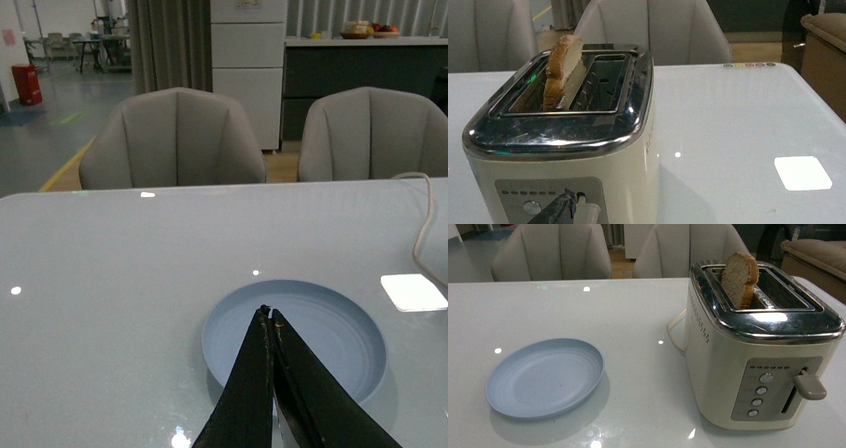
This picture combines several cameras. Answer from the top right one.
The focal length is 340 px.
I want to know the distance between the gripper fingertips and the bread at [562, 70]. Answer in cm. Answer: 27.0
